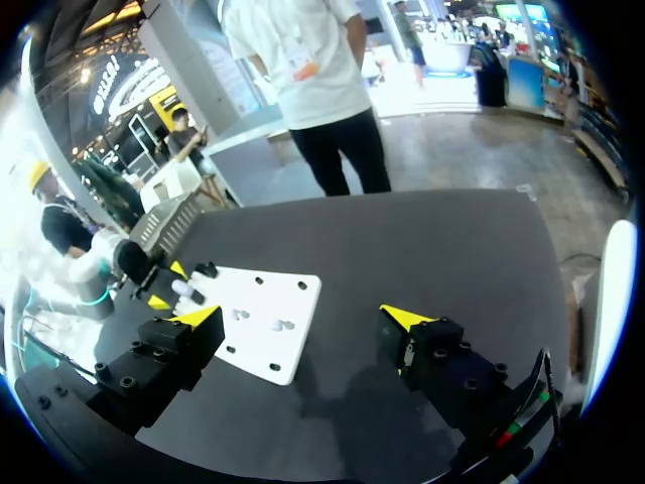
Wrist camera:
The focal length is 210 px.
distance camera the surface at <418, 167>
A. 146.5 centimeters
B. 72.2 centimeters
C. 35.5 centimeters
A. 146.5 centimeters
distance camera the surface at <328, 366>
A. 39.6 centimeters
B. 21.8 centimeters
B. 21.8 centimeters
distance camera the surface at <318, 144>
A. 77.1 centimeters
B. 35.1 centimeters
A. 77.1 centimeters
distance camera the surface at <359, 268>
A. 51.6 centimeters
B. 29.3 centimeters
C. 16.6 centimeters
B. 29.3 centimeters
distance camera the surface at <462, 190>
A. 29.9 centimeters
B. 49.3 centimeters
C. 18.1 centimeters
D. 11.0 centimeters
A. 29.9 centimeters
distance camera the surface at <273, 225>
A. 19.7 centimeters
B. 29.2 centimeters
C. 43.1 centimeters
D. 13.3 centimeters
C. 43.1 centimeters
